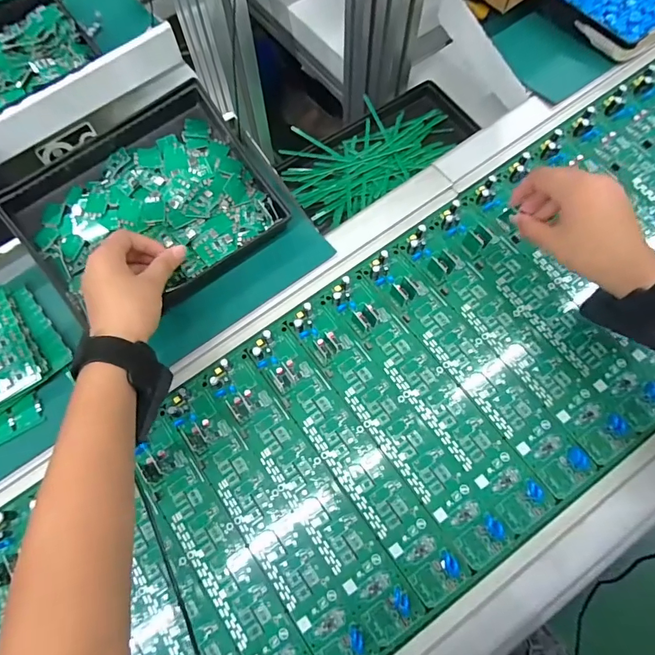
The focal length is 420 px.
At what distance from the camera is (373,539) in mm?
348

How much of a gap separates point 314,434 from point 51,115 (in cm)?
48.6

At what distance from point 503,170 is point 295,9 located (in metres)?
0.51

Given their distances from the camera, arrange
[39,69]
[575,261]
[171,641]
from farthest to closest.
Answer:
1. [39,69]
2. [575,261]
3. [171,641]

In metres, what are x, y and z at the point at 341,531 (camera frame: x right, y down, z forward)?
(0.011, 0.178, 0.350)

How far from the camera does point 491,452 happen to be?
1.235 feet

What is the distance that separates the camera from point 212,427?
1.253 feet

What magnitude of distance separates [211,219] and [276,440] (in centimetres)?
22.2

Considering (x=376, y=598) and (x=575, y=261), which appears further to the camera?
(x=575, y=261)

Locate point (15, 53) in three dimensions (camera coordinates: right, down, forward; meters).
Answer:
(-0.384, -0.333, 0.514)

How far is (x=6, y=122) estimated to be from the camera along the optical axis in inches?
18.40

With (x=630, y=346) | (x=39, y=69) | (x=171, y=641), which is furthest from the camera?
(x=39, y=69)

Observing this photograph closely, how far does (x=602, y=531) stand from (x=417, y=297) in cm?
25.3

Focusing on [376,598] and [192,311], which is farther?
[192,311]

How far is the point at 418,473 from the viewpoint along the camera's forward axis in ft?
1.21

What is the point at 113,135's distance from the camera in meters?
0.41

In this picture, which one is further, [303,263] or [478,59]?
[478,59]

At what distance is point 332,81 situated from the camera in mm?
770

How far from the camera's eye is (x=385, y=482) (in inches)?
14.39

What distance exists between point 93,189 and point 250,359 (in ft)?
0.75

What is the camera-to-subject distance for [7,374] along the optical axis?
1.210 feet

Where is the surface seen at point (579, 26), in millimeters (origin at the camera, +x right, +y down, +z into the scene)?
(290, -346, 531)

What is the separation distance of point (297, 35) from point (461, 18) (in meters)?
0.35
